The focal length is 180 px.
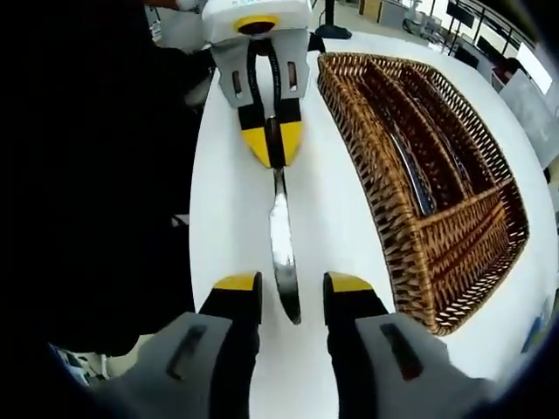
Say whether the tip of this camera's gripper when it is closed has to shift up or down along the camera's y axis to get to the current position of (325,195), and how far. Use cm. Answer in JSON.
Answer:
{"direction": "up", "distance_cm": 5.5}

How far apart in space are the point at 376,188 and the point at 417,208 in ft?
0.19

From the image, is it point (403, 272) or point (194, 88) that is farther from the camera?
point (194, 88)

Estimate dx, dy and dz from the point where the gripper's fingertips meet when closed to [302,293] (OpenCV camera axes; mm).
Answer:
(0, 25, 6)

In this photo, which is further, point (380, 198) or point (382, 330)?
point (380, 198)

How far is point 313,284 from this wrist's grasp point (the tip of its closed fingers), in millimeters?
21

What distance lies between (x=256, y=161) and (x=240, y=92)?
76 mm

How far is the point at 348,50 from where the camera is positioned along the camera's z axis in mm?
312

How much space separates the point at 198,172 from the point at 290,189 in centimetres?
10.9

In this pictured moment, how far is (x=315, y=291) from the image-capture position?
13.4 cm

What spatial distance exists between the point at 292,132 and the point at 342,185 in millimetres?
70

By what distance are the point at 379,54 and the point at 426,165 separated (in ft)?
1.11

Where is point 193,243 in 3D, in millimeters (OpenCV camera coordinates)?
(-93, 48, 159)

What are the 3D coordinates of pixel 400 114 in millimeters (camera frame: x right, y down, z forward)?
(143, -103, 190)

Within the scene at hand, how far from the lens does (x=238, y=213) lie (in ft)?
0.56

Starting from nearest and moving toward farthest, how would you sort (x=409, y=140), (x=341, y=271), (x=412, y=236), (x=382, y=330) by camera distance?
(x=382, y=330) < (x=412, y=236) < (x=341, y=271) < (x=409, y=140)

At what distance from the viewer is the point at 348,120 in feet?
0.58

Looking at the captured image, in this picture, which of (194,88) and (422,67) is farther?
(194,88)

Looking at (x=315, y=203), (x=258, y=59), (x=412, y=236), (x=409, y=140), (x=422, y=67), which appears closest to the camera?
(x=412, y=236)

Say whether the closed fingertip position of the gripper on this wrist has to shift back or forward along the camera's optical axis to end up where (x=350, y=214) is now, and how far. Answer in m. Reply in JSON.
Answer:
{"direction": "forward", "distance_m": 0.035}

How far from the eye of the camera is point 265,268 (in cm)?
14.6

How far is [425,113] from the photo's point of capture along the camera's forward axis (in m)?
0.21

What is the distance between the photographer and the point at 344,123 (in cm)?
18.8

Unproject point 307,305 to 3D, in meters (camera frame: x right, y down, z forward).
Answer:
(0.015, 0.089, 0.129)

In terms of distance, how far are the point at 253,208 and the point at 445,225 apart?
0.20 m

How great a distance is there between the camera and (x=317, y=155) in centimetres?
19.0

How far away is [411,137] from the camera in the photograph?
180 millimetres
